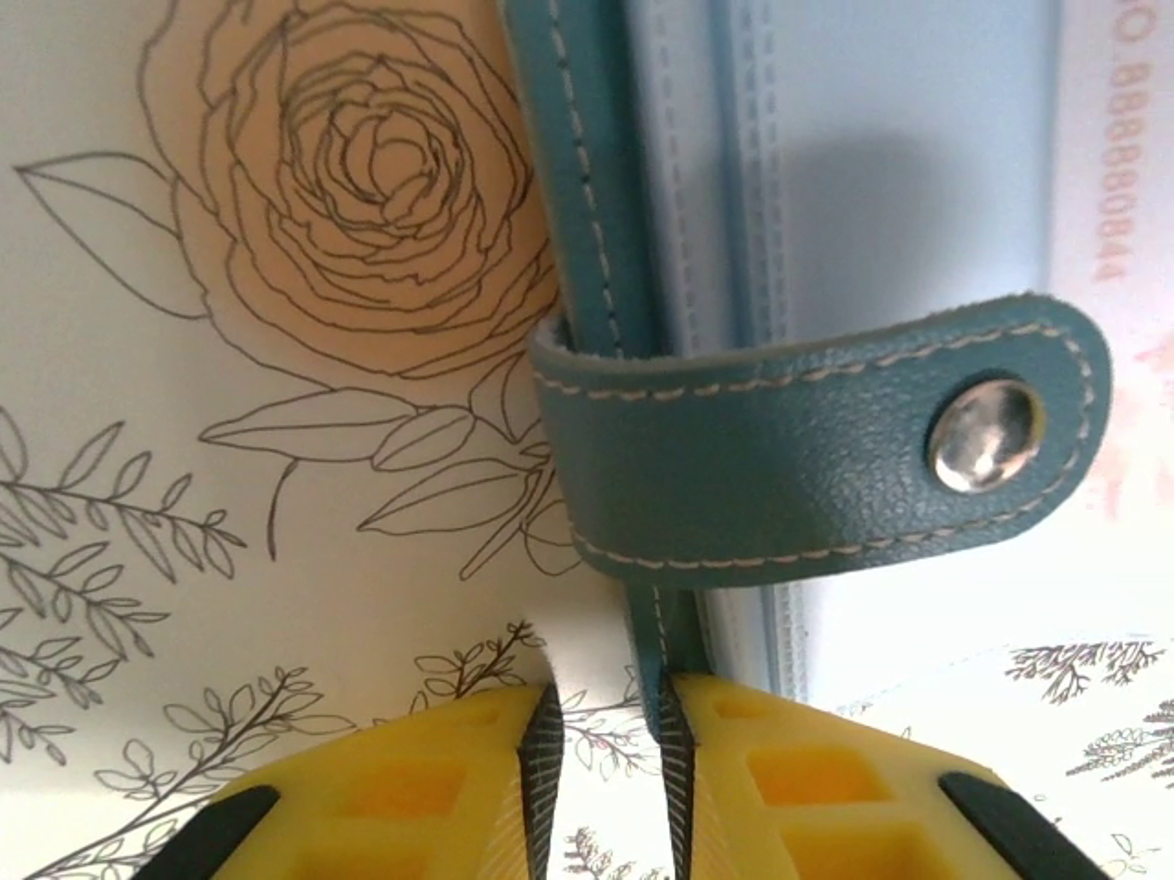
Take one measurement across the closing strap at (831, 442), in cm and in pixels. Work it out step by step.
True size ≈ 4.6 cm
Endpoints: (554, 457), (1102, 429)
Apparent size = √((1102 - 554)² + (457 - 429)²) = 549 px
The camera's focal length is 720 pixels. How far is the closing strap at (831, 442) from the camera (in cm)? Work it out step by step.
Depth = focal length × true size / apparent size = 720 × 4.6 / 549 = 6.0 cm
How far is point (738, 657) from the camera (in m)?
0.09
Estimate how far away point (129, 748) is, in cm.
8.0
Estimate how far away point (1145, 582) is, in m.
0.10
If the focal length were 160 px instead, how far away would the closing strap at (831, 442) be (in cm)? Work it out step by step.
Depth = focal length × true size / apparent size = 160 × 4.6 / 549 = 1.3 cm
